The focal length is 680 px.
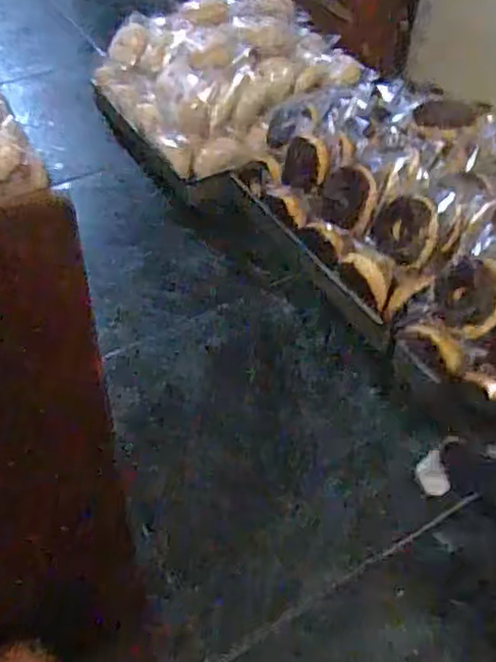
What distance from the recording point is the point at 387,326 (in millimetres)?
903

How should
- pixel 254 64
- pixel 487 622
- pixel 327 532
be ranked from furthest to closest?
pixel 254 64 → pixel 327 532 → pixel 487 622

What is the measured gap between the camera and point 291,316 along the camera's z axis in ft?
3.192

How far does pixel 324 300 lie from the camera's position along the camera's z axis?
0.958 meters

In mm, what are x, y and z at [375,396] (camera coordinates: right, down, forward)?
(161, 79, 886)

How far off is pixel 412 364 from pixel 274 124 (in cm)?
47.9

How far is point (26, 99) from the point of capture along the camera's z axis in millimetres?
1436

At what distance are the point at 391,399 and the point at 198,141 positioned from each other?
524 millimetres

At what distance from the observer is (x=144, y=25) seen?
1235mm

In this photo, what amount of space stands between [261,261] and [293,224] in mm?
74

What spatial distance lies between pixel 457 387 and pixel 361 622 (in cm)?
27.9

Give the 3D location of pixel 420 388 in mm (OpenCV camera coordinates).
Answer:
(211, 67, 857)

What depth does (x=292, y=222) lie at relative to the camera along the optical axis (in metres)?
1.006

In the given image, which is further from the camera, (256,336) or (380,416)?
(256,336)

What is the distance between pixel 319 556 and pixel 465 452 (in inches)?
8.00

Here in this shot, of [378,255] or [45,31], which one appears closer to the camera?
[378,255]

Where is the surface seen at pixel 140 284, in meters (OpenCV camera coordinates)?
(-0.169, -0.075, 1.053)

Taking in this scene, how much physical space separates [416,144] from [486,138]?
0.110 meters

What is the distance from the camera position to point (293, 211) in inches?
39.53

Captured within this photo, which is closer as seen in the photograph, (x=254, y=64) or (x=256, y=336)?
(x=256, y=336)

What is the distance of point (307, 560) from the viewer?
2.658 feet

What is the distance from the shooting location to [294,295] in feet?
3.212

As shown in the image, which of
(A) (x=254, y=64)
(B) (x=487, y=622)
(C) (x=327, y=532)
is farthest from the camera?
(A) (x=254, y=64)
